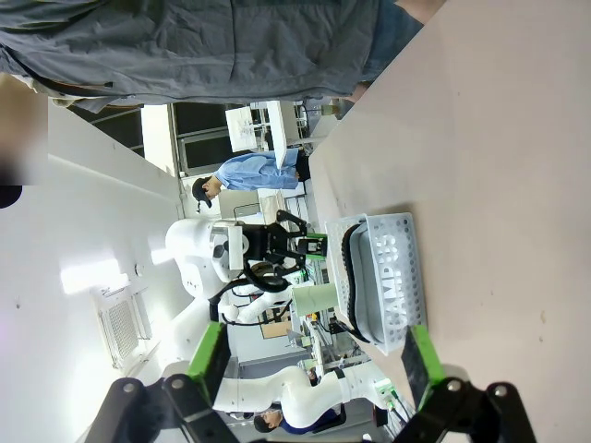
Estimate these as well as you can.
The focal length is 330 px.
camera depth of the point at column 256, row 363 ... 4180 millimeters
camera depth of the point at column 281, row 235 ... 651 millimeters
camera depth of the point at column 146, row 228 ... 3591 millimeters
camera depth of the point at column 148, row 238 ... 3579 millimeters
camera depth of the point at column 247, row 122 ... 4009 millimeters
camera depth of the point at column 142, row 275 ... 3240 millimeters
